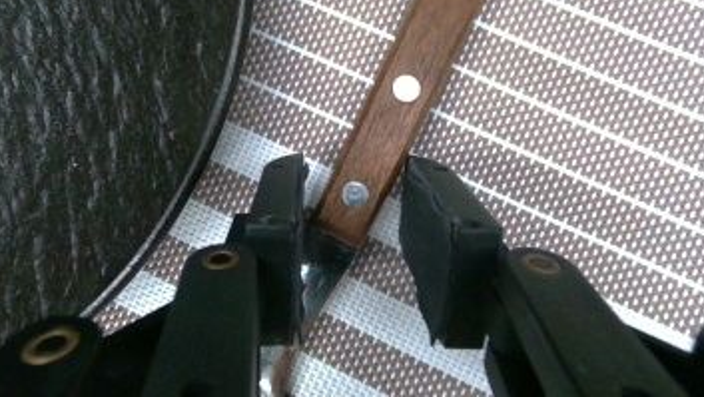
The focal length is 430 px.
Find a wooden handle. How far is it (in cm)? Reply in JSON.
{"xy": [423, 52], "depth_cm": 10.5}
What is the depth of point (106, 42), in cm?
10.7
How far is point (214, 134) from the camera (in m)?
0.095
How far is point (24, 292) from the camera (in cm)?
10.1
